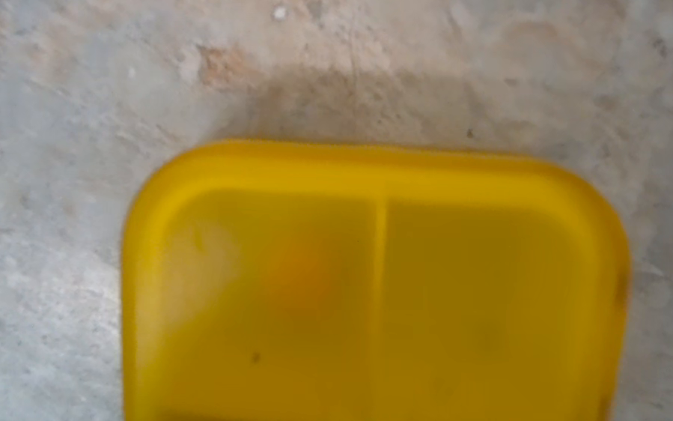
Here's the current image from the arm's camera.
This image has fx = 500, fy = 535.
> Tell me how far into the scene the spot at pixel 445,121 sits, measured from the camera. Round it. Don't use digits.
eight centimetres
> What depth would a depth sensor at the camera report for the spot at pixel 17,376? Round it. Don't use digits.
ten centimetres
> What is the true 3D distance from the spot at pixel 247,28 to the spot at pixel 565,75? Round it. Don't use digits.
five centimetres
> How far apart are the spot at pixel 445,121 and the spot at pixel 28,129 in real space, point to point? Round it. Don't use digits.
seven centimetres
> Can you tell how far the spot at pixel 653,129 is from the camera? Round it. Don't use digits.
eight centimetres
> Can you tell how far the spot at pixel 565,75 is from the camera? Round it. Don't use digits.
eight centimetres
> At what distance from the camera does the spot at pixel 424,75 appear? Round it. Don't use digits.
eight centimetres
